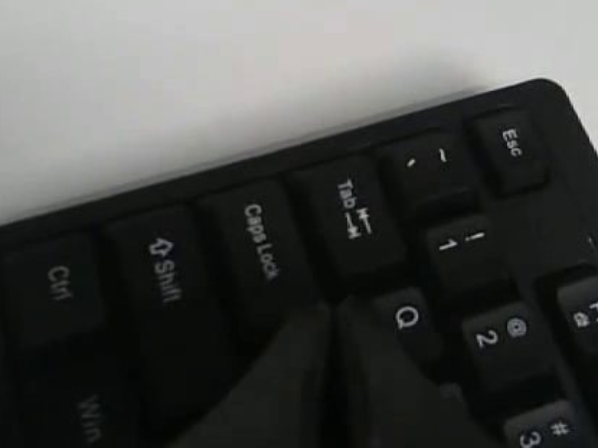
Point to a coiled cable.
I don't see the coiled cable anywhere in the frame.

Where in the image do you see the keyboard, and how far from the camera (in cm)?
(79,376), 12.8 cm

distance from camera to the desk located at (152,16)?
Its depth is about 16.9 cm.

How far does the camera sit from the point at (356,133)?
The point at (356,133) sits about 15.0 cm away.

